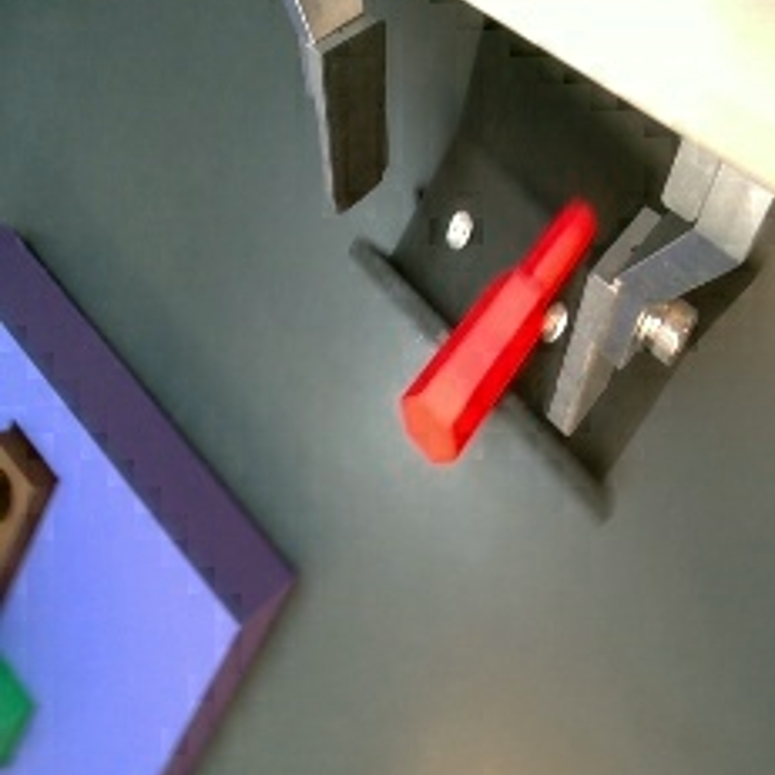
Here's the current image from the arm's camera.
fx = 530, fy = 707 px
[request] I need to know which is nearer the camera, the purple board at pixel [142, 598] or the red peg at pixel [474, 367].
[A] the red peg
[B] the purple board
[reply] [A]
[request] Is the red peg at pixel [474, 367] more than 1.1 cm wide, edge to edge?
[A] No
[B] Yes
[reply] [B]
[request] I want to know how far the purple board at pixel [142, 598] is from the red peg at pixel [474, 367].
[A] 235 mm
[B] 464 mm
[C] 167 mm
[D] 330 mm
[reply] [C]
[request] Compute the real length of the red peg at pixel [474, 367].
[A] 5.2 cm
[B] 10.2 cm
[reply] [B]
